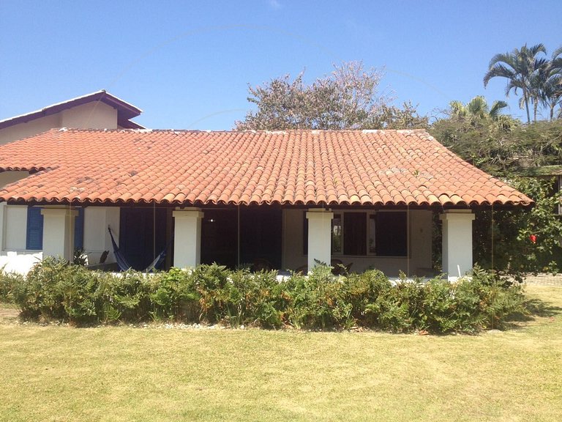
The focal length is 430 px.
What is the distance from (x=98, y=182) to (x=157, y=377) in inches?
234

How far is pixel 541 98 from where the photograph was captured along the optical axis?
2616 cm

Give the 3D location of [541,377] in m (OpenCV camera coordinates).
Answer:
(3.32, 2.12, 5.54)

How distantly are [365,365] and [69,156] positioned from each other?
10050mm

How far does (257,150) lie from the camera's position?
12906 mm

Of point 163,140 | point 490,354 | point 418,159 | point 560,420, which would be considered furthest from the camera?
point 163,140

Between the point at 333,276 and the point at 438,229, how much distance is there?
6201mm

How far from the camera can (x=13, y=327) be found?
796 centimetres

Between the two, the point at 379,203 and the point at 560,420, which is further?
the point at 379,203

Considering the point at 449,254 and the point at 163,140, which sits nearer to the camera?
the point at 449,254

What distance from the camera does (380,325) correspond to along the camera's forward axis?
7977mm

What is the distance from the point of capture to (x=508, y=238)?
977cm

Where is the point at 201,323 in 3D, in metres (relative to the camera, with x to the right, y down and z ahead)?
(-1.51, 2.13, 8.25)

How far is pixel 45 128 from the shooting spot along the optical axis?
659 inches

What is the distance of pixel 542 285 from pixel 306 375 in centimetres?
1293

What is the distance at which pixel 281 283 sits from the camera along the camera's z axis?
8.08 meters

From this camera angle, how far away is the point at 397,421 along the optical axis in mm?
4227

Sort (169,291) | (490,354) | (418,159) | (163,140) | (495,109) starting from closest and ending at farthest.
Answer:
(490,354)
(169,291)
(418,159)
(163,140)
(495,109)

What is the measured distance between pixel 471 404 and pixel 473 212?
5064 mm

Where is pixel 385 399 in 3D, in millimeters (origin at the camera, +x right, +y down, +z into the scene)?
(1146, 2071, 4773)

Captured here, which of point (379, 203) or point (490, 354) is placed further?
point (379, 203)

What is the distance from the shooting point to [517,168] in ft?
54.6

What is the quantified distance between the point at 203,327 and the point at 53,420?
3958 millimetres
